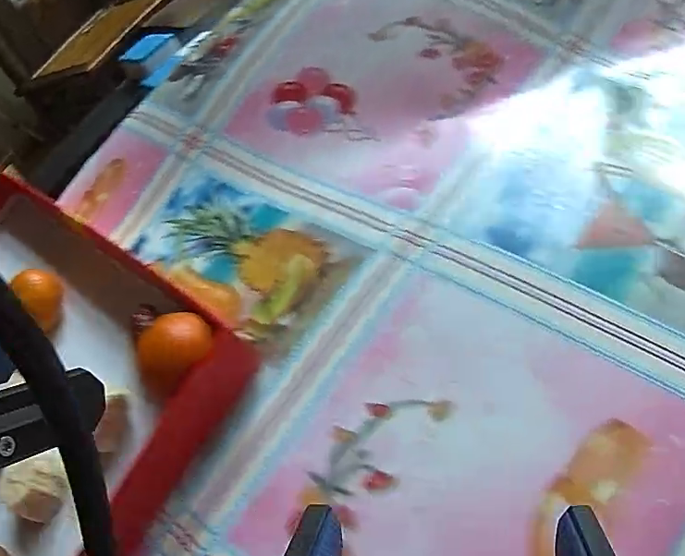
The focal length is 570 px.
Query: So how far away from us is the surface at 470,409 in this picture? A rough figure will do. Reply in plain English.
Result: The surface at 470,409 sits about 18 centimetres away.
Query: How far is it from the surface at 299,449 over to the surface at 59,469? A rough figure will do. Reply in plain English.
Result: That's roughly 11 centimetres.
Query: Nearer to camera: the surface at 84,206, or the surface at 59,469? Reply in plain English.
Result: I'd say the surface at 59,469.
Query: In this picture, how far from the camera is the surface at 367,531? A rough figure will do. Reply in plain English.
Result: Roughly 17 centimetres from the viewpoint.
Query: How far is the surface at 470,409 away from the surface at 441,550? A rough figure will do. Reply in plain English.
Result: They're about 5 centimetres apart.
